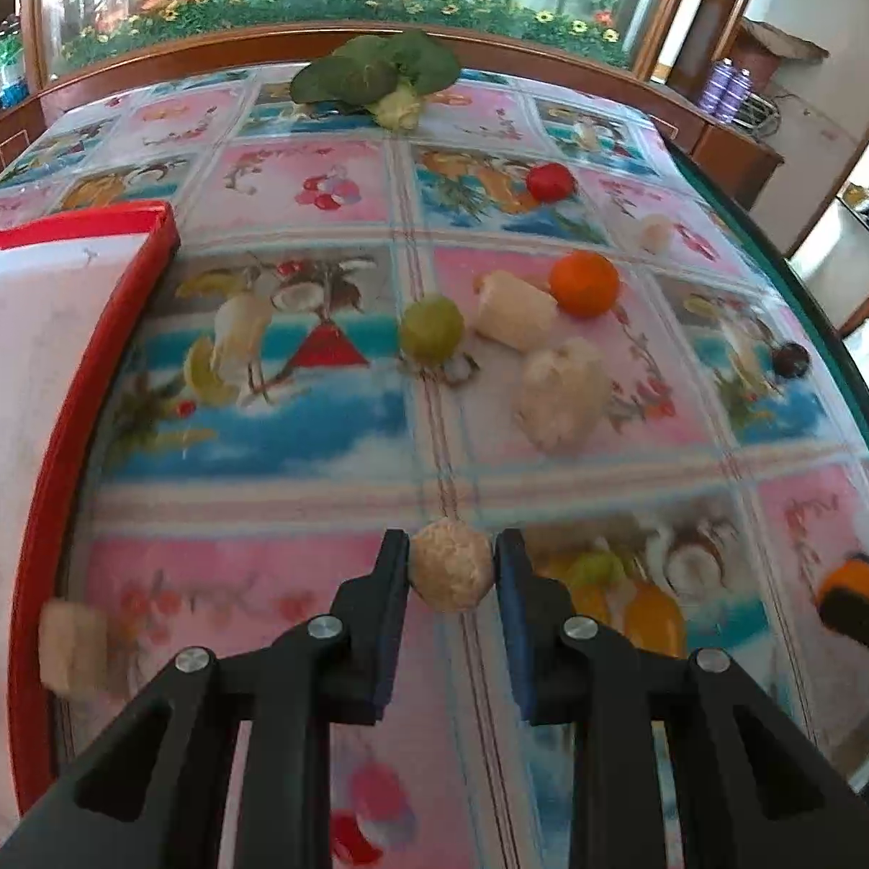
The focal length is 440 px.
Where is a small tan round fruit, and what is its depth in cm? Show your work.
Pixel: (452, 574)
Endpoints: (451, 518), (451, 612)
Apparent span = 612 - 518 = 94 px
Physical span: about 2.6 cm
Distance = focal length * physical span / apparent span = 440 * 2.6 / 94 = 12.2 cm
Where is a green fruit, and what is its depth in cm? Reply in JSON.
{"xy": [431, 330], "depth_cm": 16.3}
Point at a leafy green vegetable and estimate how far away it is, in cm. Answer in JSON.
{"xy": [385, 73], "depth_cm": 26.1}
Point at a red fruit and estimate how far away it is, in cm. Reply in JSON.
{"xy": [550, 181], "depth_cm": 25.5}
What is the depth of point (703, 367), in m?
0.214
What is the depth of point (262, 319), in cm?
17.5
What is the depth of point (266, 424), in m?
0.151
